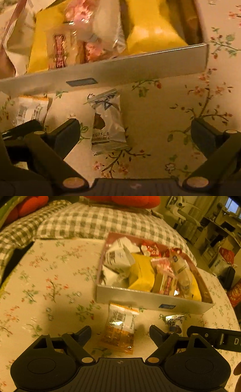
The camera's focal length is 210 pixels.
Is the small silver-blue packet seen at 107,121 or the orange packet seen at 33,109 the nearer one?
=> The small silver-blue packet
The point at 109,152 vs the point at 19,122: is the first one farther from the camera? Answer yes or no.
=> No
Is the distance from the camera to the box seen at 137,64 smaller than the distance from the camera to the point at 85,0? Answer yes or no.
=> Yes
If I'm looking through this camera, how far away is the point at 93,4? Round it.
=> Approximately 21 cm
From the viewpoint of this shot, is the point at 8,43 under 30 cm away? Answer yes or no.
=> Yes
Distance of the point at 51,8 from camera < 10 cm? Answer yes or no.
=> No
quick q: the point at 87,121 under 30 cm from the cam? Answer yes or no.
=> Yes
